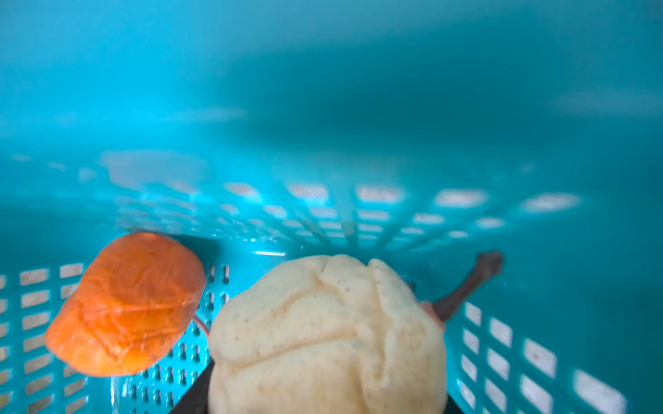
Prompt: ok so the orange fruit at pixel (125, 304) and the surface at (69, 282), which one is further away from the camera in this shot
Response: surface at (69, 282)

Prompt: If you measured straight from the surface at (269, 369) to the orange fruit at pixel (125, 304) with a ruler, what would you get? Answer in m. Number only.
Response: 0.069

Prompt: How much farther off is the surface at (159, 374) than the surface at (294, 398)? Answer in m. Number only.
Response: 0.091

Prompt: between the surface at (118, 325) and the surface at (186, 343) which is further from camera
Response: surface at (186, 343)

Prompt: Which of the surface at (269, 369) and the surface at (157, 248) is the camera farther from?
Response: surface at (157, 248)

